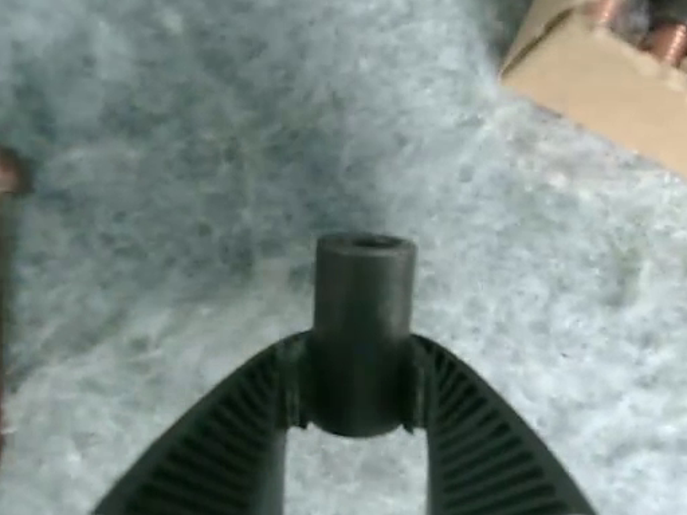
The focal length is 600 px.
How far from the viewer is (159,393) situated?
0.476 feet

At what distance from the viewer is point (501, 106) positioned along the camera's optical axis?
145mm

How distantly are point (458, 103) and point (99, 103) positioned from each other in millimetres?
84

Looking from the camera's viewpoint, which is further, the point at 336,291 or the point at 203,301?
the point at 203,301

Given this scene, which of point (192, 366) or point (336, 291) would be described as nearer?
point (336, 291)

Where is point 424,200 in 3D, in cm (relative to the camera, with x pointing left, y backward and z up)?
(-2.0, -14.5, 1.4)

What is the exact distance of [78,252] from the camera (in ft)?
0.47

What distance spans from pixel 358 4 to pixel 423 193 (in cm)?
4.8

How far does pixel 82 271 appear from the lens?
0.475ft

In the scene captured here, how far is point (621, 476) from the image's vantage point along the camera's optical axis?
14.6cm

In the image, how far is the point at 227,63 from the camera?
5.68 inches

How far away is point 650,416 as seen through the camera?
146 millimetres

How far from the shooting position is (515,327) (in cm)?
14.5

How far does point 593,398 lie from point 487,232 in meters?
0.05

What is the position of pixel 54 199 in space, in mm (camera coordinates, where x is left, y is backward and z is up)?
(66, -144, 13)

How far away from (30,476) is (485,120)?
5.29 inches

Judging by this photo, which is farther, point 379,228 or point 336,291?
point 379,228

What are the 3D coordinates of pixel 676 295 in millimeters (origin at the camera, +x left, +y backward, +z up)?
(-83, -146, -10)

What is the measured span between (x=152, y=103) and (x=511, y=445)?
4.29 inches

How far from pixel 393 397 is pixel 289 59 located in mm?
85

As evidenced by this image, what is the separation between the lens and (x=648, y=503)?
14.6cm
